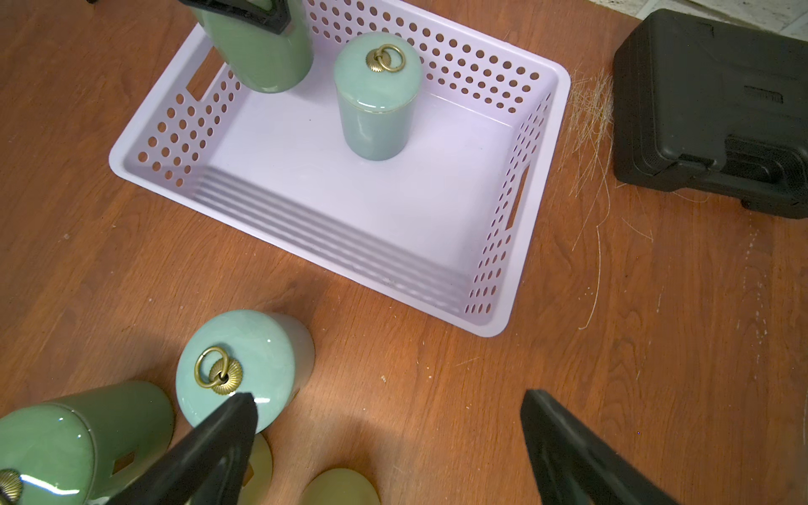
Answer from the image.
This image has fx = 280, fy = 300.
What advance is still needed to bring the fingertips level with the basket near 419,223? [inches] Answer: 9.0in
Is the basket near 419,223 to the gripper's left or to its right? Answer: right
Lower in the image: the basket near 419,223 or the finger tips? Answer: the finger tips
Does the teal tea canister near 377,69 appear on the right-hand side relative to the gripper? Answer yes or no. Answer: no
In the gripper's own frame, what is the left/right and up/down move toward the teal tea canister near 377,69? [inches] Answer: 0.6in left and 4.2in up
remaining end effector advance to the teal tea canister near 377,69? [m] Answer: 0.217m
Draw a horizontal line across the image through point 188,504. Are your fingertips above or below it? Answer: above
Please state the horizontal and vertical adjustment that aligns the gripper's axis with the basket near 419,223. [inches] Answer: 1.1in right and 1.1in down
